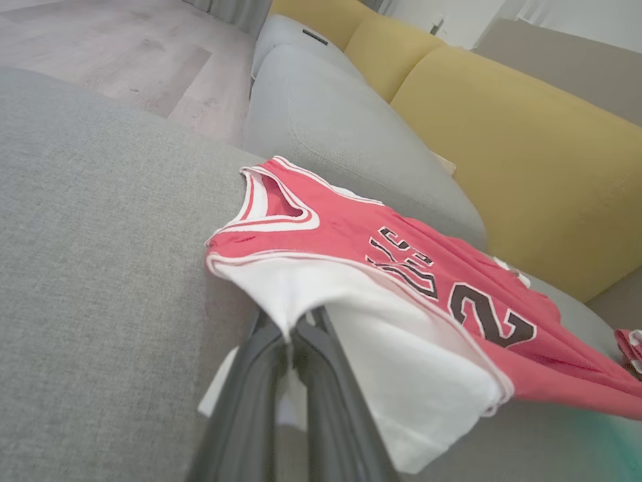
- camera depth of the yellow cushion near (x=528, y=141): 34.5 inches
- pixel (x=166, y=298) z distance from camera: 6.8 inches
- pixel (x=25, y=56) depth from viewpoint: 37.4 inches
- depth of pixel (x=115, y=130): 10.9 inches
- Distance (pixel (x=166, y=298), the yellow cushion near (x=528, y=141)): 38.2 inches
